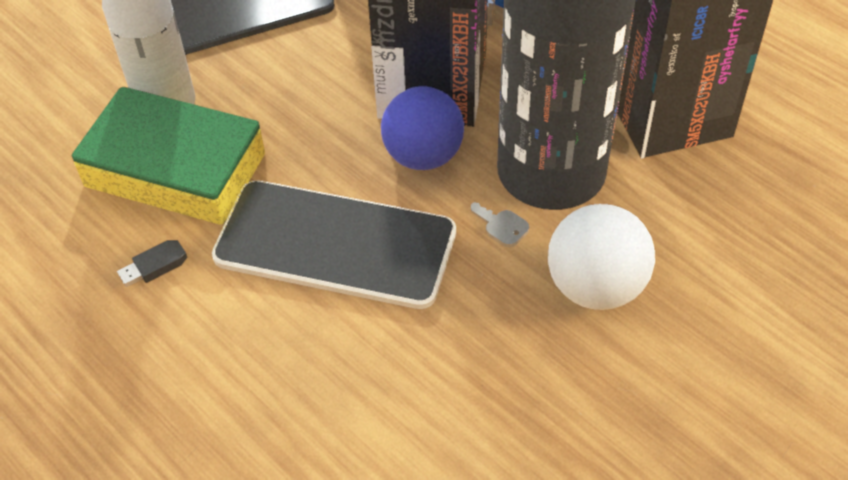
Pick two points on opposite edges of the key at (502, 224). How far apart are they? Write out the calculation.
True size ~ 4.3 cm
Opposite edges: (471, 204), (522, 238)
Apparent size = sqrt((522 - 471)**2 + (238 - 204)**2) = 61 px
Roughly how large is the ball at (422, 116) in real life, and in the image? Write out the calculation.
True size ~ 5.5 cm
Opposite edges: (422, 87), (422, 169)
Apparent size = 169 - 87 = 82 px
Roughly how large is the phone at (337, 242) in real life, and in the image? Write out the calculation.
True size ~ 15.0 cm
Opposite edges: (226, 220), (445, 265)
Apparent size = sqrt((445 - 226)**2 + (265 - 220)**2) = 224 px
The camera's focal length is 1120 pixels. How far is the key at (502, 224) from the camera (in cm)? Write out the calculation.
Depth = focal length * true size / apparent size = 1120 * 4.3 / 61 = 79.0 cm
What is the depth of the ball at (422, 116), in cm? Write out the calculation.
Depth = focal length * true size / apparent size = 1120 * 5.5 / 82 = 75.1 cm
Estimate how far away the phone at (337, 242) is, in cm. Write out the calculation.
Depth = focal length * true size / apparent size = 1120 * 15.0 / 224 = 75.0 cm
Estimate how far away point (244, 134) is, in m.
0.760
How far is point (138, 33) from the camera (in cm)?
74.5
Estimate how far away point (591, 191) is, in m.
0.754
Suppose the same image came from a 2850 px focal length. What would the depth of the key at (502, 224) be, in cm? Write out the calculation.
Depth = focal length * true size / apparent size = 2850 * 4.3 / 61 = 200.9 cm
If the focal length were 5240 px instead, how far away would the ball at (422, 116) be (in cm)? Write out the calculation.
Depth = focal length * true size / apparent size = 5240 * 5.5 / 82 = 351.5 cm
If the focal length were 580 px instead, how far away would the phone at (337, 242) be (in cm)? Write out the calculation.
Depth = focal length * true size / apparent size = 580 * 15.0 / 224 = 38.8 cm
